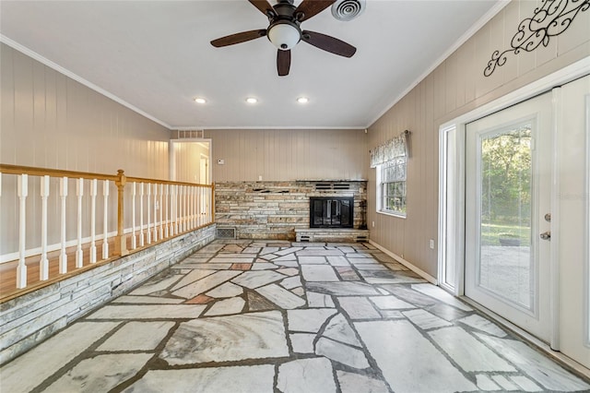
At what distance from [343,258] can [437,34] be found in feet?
10.2

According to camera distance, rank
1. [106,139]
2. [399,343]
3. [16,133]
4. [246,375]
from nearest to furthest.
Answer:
[246,375]
[399,343]
[16,133]
[106,139]

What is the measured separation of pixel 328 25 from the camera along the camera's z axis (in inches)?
83.2

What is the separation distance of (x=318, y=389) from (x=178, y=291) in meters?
1.89

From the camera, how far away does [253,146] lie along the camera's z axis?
17.9 feet

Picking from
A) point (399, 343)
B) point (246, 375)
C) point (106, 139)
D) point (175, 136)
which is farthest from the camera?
point (175, 136)

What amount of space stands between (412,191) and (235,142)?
3.99m

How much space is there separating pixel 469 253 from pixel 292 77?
292 cm

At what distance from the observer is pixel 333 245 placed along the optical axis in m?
4.75

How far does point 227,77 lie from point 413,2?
2233 mm

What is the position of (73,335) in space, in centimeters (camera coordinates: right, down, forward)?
(-169, 106, 174)

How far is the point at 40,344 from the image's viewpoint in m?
1.64

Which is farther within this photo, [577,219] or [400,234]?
[400,234]

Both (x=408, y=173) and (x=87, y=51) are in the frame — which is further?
(x=408, y=173)

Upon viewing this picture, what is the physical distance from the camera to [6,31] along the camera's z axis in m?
2.22

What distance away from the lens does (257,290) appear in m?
2.55

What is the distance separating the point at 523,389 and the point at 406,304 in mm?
980

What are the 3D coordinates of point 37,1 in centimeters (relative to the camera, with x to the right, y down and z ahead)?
(-210, -159, 186)

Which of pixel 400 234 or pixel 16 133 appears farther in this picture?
pixel 400 234

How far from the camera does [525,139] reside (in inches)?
70.1

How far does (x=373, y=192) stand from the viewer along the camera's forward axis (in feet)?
16.1

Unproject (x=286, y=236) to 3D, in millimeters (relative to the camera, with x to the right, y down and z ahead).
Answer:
(-208, 953, 5418)

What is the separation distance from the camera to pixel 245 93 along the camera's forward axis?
11.8 feet
